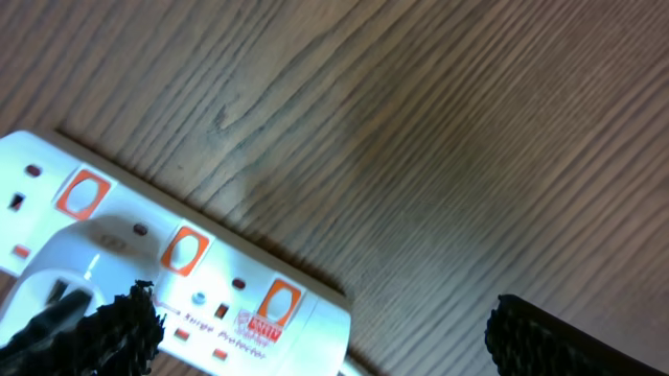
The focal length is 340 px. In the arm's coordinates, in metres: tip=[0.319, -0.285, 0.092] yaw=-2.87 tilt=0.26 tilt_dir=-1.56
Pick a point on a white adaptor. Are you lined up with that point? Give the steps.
White adaptor: pixel (96, 231)
Where the gripper would land: (320, 217)
Gap right in the picture ≈ -0.096 m
Gap up in the picture ≈ 0.007 m (as if seen from straight overhead; perspective puts the point's pixel below the landing spot)
Picture right, in the arm's axes = (cos(yaw), sin(yaw)) = (cos(-2.87), sin(-2.87)) = (-0.963, -0.268)
Picture up, in the arm's axes = (-sin(yaw), cos(yaw)) = (0.268, -0.963)
Move = gap right × picture right + gap up × picture up = -0.096 × (-0.963, -0.268) + 0.007 × (0.268, -0.963) = (0.094, 0.019) m
Goal = tip + move = (0.319, -0.285) + (0.094, 0.019) = (0.413, -0.266) m
Distance to move = √(0.094² + 0.019²) = 0.096 m
Lined up (within 0.02 m)? 0.096 ≥ 0.02, so no
